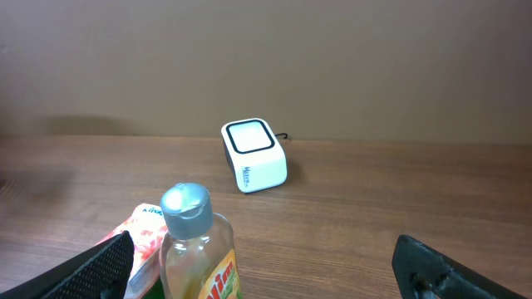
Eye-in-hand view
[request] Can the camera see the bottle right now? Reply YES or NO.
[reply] YES
